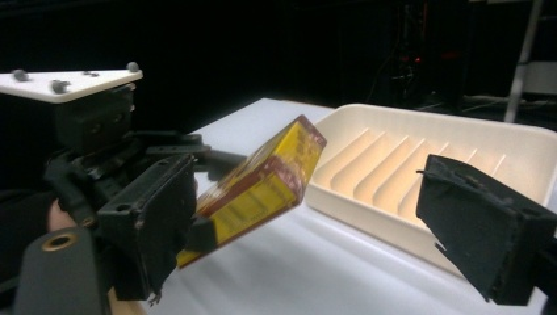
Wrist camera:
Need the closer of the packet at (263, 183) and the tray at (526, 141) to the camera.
the packet

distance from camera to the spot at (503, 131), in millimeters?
291 millimeters

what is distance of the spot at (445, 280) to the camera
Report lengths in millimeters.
254 millimeters

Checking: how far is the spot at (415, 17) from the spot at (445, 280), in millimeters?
2097 millimeters

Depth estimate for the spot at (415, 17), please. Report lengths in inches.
74.8 inches

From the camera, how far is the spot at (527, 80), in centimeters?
140.0 centimeters

